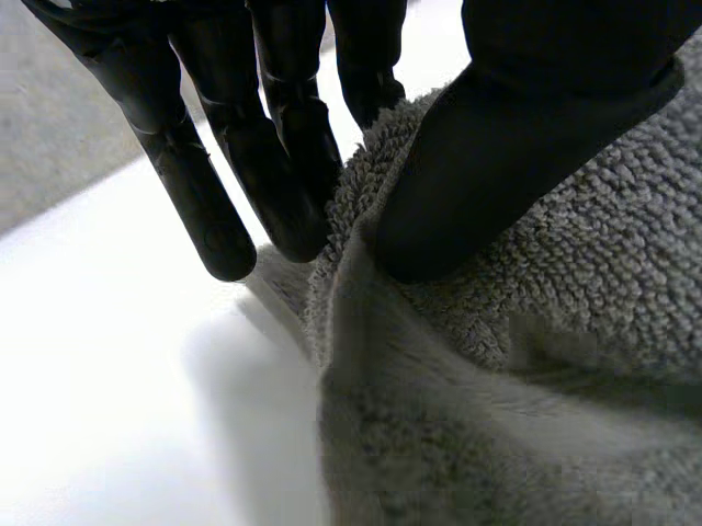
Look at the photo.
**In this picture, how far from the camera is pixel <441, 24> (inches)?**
23.8

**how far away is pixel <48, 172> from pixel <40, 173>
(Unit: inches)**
0.3

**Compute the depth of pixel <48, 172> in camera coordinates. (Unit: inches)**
20.2

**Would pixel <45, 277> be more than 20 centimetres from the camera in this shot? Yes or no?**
yes

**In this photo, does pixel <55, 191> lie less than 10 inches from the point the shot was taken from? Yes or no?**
no

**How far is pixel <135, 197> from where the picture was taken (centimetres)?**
47.3

